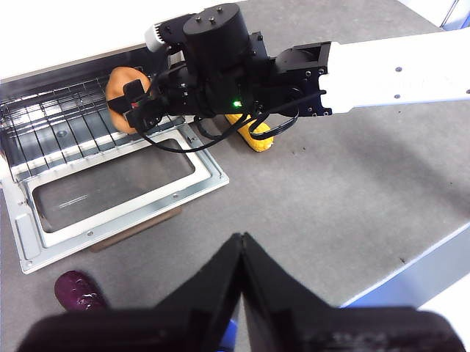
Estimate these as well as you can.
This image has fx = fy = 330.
Operator: The potato at (121,88) sits on which side of the fingers, left or right?
Robot: Left
Operator: Ignoring left-right and up-down, how far ahead of the fingers along the gripper's axis is the potato at (121,88), in mm? Roughly is fine.
Robot: 376 millimeters
